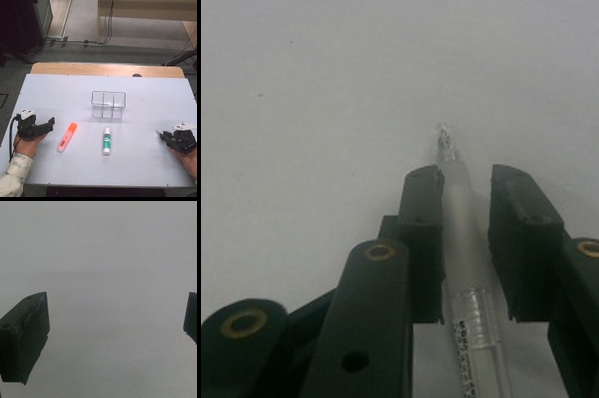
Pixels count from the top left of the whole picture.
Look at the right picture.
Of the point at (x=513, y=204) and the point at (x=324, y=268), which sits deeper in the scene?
The point at (x=324, y=268)
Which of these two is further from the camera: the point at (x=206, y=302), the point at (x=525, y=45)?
The point at (x=525, y=45)
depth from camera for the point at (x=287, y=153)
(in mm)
127 millimeters
